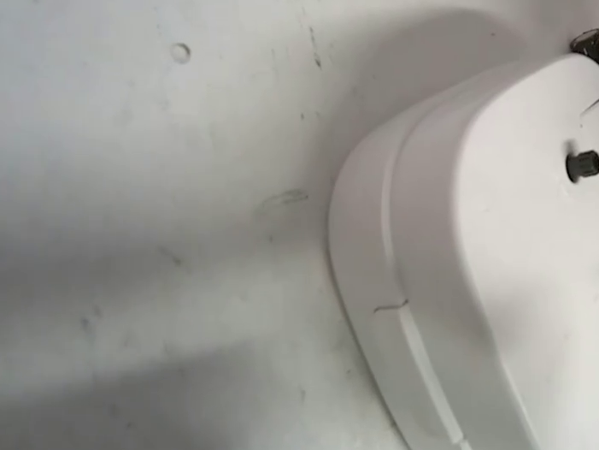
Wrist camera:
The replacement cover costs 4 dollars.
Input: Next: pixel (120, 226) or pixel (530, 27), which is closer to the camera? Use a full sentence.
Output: Of pixel (120, 226) and pixel (530, 27), the one in front from the camera's view is pixel (120, 226).
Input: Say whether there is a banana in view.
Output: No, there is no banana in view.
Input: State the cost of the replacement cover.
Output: 4 dollars
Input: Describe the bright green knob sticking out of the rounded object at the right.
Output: The small knob-like piece at the right is black or dark grey, not bright green.
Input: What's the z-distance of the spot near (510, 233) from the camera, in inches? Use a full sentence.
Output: Measured from the camera, the spot near (510, 233) is 4.5 inches away.
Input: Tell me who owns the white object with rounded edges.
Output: I can't tell who owns it from a photo.
